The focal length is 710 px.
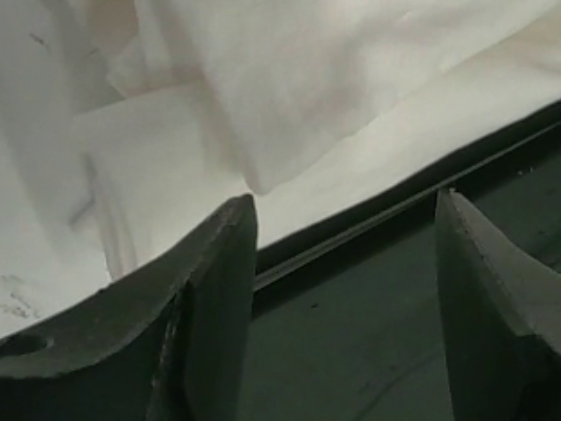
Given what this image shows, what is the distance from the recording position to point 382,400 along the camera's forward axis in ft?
1.016

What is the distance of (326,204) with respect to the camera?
21.5cm

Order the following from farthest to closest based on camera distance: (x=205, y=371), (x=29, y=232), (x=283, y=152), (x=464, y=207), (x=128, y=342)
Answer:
(x=29, y=232)
(x=283, y=152)
(x=464, y=207)
(x=205, y=371)
(x=128, y=342)

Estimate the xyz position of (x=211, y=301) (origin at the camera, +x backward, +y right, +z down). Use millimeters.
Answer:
(-105, -10, 13)

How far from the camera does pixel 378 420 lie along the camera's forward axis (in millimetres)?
313

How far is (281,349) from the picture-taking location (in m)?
0.270

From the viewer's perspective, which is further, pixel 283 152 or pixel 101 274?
pixel 101 274

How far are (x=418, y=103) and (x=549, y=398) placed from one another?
0.149 metres

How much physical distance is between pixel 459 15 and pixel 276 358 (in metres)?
0.145

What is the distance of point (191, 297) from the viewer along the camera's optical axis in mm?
95

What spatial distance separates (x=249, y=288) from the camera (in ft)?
0.470

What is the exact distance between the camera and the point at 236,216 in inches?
5.12

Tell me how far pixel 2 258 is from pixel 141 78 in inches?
2.65

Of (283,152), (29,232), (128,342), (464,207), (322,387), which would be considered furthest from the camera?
(322,387)

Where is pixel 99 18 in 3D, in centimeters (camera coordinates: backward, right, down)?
(-18.0, -4.6, -4.9)

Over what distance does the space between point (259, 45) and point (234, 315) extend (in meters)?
0.071

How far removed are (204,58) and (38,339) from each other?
0.096m

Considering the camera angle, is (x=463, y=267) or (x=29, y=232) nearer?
(x=463, y=267)

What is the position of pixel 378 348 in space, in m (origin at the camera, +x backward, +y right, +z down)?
(-0.297, 0.041, 0.056)

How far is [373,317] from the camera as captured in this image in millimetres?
289

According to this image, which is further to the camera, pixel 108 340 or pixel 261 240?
pixel 261 240

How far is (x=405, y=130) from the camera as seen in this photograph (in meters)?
0.208

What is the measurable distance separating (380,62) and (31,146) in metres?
0.097
